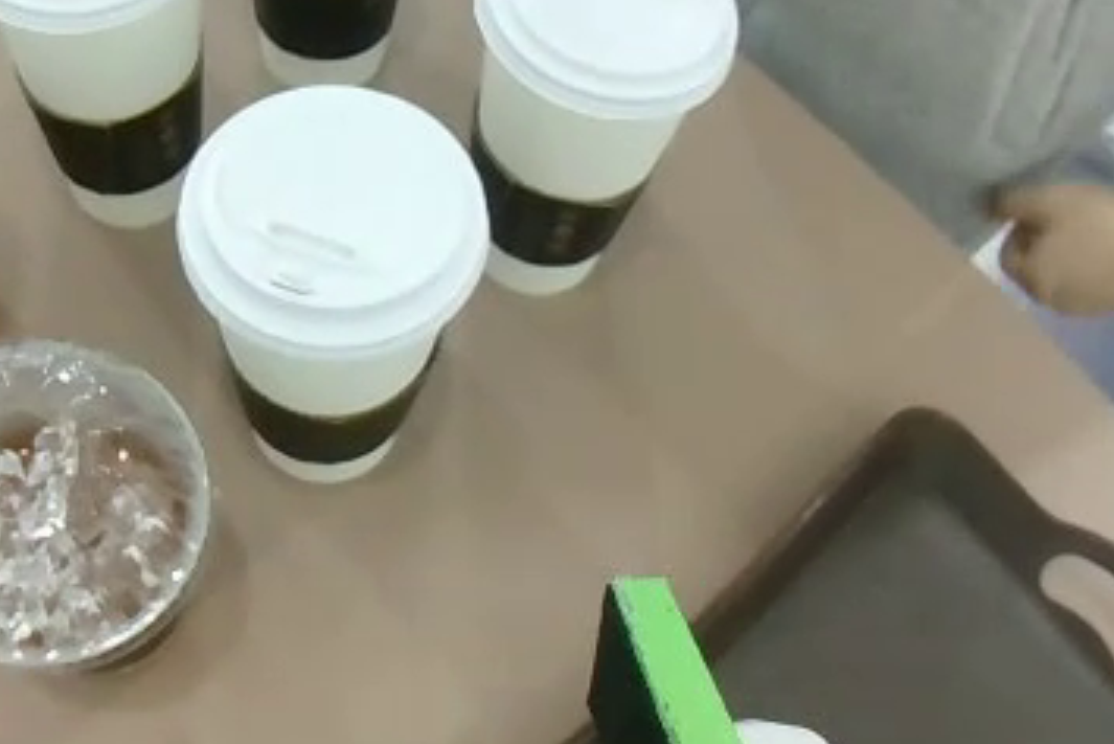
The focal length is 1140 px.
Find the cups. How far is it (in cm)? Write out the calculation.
Pixel: (331, 252)
Edges: (180, 198), (441, 336)
Apparent size = sqrt((441 - 180)^2 + (336 - 198)^2) = 295 px
Real size ≈ 8.4 cm
Depth = focal length * real size / apparent size = 1140 * 8.4 / 295 = 32.5 cm
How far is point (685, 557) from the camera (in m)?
0.45
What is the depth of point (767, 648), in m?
0.42
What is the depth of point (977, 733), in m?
0.41
